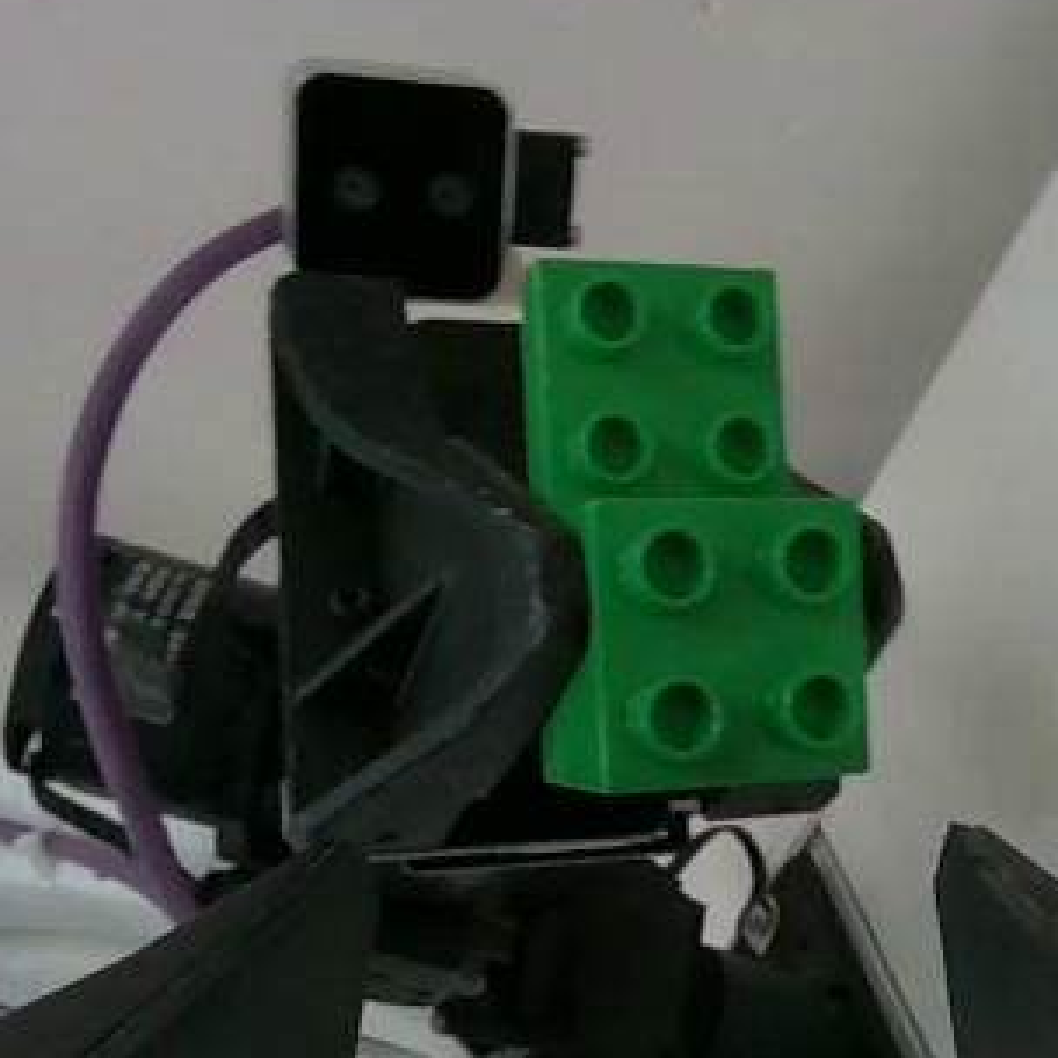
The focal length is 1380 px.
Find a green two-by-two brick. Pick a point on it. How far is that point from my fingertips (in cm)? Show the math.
Where the fingertips would meet: at (654, 860), depth: about 14.9 cm
Green two-by-two brick: at (722, 673), depth: about 15.1 cm
Forward = object depth - fingertip depth = 15.1 - 14.9 = 0.2 cm
Right of the fingertips: about 0.7 cm
Down from the fingertips: about -2.0 cm
Straight-line distance = sqrt(forward^2 + right^2 + down^2) = sqrt(0.2^2 + 0.7^2 + (-2.0)^2) = 2.1 cm
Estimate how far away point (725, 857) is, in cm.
67.7
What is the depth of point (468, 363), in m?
0.252
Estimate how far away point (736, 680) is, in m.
0.151
